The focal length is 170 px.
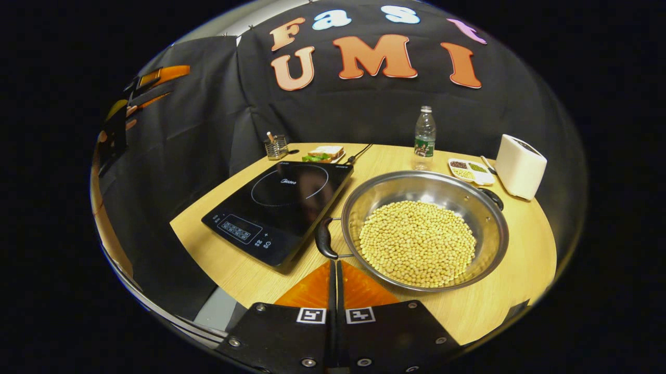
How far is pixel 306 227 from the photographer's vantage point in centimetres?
25.7

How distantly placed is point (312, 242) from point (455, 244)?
244 mm

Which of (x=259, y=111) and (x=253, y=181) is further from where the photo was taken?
(x=259, y=111)

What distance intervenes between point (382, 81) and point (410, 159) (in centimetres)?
42.7

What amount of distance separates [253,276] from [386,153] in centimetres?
62.7

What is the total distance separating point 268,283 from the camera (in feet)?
0.67

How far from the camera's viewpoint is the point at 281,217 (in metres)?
0.28

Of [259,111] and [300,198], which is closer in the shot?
[300,198]

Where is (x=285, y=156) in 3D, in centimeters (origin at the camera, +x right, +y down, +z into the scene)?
(-22.4, -18.6, 74.5)

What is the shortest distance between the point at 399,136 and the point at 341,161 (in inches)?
13.83

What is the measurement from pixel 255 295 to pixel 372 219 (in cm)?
24.6

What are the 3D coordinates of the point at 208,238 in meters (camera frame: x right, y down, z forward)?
(-0.295, 0.126, 0.296)

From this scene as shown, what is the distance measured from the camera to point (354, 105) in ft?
2.29

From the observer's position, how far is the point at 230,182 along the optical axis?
57.1 centimetres

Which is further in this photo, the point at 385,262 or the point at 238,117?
the point at 238,117

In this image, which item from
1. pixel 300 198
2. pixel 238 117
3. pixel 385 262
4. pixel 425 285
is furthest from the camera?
pixel 238 117

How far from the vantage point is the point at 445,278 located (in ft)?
0.51

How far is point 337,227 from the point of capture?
1.009ft

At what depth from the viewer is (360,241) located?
0.25m

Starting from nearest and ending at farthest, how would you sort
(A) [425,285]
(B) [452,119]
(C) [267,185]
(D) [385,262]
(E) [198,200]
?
1. (A) [425,285]
2. (D) [385,262]
3. (C) [267,185]
4. (E) [198,200]
5. (B) [452,119]

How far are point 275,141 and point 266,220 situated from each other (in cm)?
50.4

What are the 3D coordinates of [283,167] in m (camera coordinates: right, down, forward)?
(-0.153, -0.081, 0.488)

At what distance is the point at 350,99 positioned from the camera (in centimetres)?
68.5
